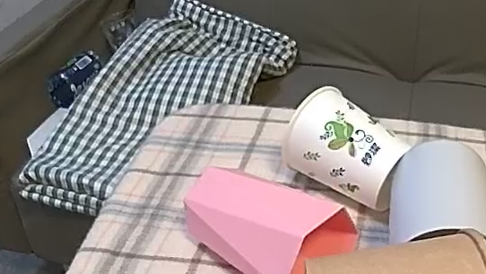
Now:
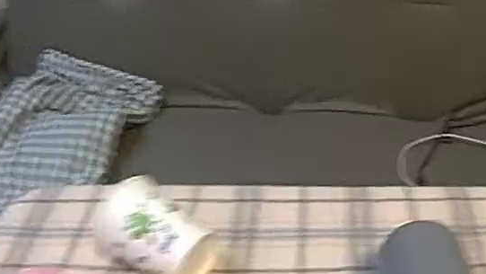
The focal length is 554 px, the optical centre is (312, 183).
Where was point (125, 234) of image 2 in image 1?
[321, 143]
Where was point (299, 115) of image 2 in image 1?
[437, 85]
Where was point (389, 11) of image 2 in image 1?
out of view
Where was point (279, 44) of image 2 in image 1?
[422, 11]
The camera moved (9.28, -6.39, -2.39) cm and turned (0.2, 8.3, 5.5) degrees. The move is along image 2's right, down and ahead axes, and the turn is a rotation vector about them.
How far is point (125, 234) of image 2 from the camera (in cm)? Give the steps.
Match in image 1: (321, 143)
Lens distortion: too large to triangulate
Depth ≈ 40.7 cm
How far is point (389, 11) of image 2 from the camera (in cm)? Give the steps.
Match in image 1: out of view, so can't triangulate
Depth ≈ 99.4 cm
